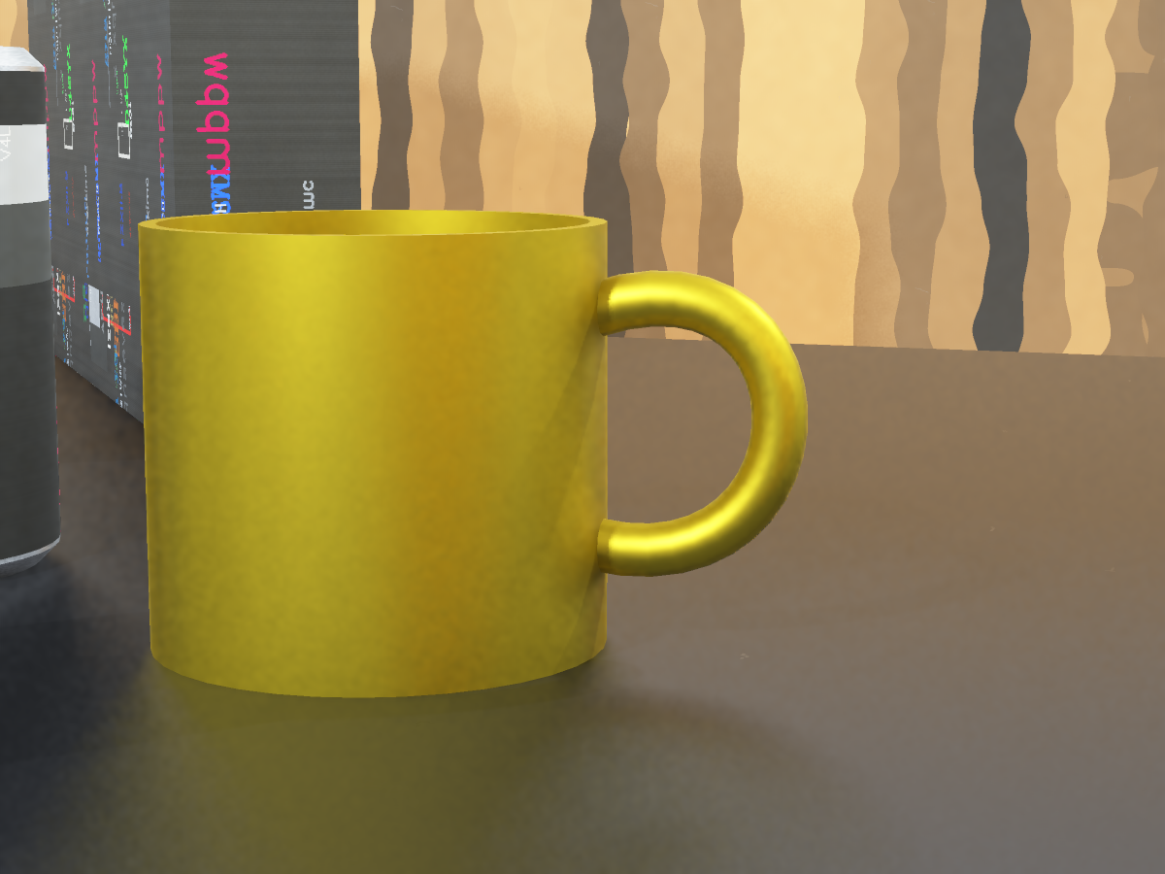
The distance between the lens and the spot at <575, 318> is 395 millimetres.
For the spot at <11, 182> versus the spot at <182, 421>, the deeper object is the spot at <11, 182>.
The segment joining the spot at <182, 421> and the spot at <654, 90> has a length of 913 millimetres.
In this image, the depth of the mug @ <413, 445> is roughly 378 millimetres.
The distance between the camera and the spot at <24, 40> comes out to 1406 millimetres.
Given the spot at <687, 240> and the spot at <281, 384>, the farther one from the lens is the spot at <687, 240>.
